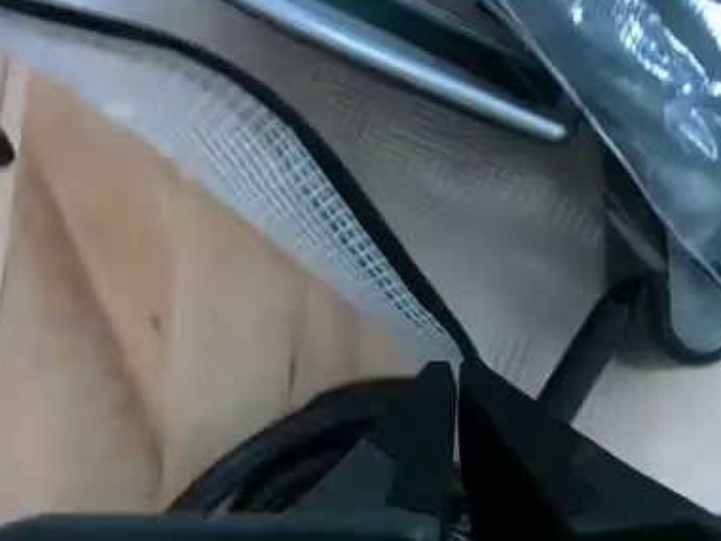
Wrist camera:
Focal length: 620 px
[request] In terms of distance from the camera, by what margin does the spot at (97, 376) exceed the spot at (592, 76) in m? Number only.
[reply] 0.049
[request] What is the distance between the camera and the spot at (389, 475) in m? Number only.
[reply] 0.064
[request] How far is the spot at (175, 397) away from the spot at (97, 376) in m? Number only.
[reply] 0.022
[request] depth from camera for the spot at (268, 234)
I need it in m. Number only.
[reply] 0.184
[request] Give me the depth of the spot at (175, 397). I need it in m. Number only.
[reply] 0.175
